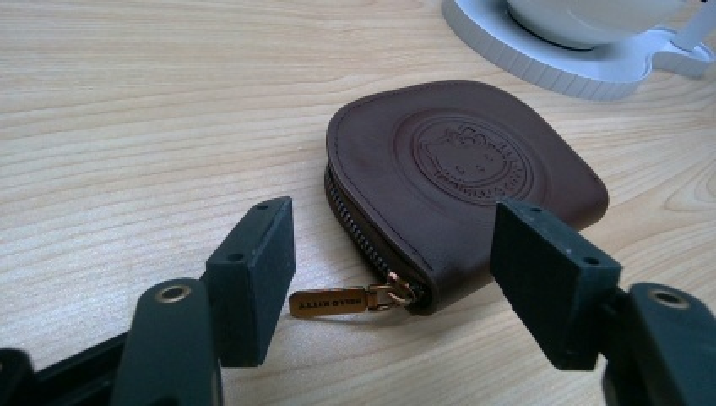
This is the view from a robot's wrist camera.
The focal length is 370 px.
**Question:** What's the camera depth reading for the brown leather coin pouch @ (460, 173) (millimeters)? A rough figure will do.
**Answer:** 138

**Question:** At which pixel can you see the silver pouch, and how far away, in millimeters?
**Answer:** not in the image

